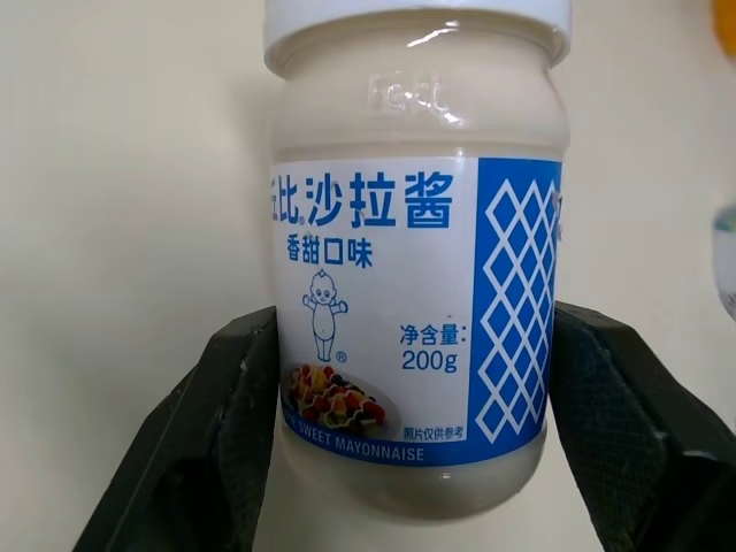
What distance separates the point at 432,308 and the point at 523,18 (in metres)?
0.045

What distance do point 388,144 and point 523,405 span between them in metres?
0.049

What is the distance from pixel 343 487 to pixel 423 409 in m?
0.021

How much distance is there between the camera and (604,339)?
73mm

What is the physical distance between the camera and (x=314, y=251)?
7.4 cm

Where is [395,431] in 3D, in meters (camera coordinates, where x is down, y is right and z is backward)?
(0.025, 0.005, -0.073)

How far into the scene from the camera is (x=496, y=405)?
74mm

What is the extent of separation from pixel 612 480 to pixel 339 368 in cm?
4.5

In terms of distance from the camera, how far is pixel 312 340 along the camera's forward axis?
7.8cm

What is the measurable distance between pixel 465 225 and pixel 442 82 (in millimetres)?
21

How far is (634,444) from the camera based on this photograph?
0.062 metres

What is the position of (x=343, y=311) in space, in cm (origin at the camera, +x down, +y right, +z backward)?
(0.6, -0.3, -7.3)

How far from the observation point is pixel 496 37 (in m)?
0.068

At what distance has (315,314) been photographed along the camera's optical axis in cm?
7.6

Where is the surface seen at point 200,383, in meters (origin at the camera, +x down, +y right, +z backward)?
(0.016, -0.024, -0.068)

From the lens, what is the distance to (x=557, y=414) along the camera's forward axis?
87mm

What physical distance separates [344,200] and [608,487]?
0.060m

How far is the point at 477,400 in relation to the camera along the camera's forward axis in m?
0.073
